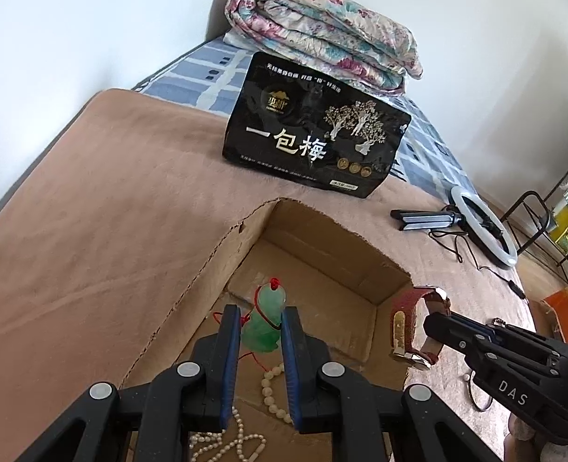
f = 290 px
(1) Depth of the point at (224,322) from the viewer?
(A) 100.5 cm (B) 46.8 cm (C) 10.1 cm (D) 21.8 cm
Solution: C
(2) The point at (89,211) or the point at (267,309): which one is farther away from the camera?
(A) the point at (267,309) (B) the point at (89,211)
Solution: B
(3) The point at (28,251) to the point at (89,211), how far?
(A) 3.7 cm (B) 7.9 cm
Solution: B
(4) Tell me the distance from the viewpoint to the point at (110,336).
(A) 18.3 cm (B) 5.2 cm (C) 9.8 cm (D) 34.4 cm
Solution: A
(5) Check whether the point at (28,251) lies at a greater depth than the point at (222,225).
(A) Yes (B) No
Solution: B
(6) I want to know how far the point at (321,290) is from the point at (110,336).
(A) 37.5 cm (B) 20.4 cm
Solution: B
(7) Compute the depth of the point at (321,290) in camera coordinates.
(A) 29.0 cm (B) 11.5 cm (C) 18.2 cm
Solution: A
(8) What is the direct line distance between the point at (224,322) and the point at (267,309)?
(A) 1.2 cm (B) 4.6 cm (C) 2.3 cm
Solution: C
